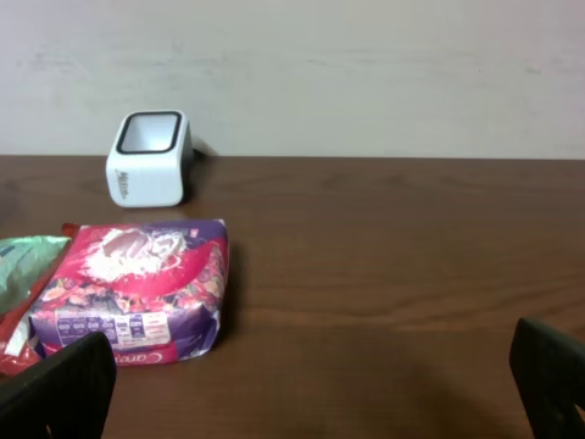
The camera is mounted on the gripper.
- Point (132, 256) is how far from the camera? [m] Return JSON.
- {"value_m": 0.305}
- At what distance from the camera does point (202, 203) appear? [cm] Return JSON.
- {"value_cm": 49.8}
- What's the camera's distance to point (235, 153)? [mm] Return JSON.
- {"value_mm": 618}
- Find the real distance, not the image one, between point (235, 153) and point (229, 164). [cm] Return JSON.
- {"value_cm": 3.1}
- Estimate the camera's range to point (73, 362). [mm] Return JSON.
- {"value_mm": 80}
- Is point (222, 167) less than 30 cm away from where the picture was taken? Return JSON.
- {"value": false}
